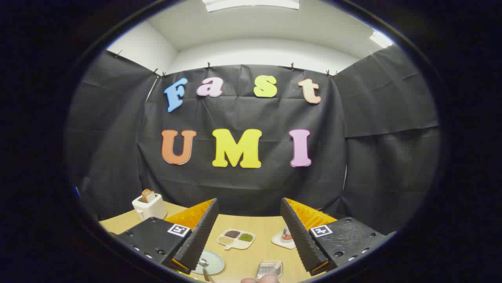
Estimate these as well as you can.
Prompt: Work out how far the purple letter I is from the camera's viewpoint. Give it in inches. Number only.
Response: 34

